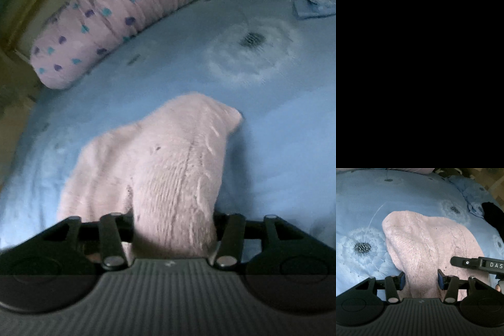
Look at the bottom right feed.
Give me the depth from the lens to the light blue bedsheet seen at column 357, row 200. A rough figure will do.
25 cm

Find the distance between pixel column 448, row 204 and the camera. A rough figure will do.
41 cm

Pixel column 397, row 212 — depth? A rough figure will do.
18 cm

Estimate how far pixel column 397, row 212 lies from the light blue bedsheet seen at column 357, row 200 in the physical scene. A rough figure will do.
21 cm

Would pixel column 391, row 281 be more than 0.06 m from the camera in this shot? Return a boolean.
True

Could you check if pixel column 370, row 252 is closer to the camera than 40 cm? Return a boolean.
True

